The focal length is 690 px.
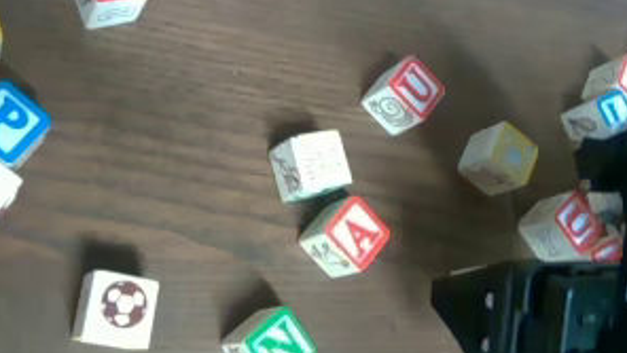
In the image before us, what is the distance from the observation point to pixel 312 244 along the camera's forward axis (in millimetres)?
371

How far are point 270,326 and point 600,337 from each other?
141 mm

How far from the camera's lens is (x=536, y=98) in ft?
1.64

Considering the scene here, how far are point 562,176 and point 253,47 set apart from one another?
0.767ft

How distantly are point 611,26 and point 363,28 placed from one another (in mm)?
228

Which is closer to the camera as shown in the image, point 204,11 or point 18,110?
point 18,110

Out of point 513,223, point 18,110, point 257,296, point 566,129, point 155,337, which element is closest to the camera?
point 18,110

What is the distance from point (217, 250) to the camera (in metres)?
0.36

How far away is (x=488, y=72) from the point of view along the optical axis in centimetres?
48.3

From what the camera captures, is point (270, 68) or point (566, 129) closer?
point (270, 68)

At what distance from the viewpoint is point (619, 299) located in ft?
0.99

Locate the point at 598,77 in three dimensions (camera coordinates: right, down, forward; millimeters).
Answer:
(199, -71, 518)

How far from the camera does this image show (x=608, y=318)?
0.30 m

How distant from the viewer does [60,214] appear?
32.2 cm

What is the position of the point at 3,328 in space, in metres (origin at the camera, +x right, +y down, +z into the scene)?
(-0.141, 0.069, 0.296)

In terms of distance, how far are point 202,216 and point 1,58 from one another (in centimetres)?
13.0

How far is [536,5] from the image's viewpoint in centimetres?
52.5

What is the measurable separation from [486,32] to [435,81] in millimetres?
100

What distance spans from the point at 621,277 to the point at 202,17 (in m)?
0.25

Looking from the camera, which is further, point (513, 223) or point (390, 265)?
point (513, 223)

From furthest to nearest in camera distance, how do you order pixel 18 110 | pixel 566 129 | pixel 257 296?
pixel 566 129 > pixel 257 296 > pixel 18 110

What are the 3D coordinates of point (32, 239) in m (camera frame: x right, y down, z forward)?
(-0.133, 0.030, 0.313)

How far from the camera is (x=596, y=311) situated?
298 mm
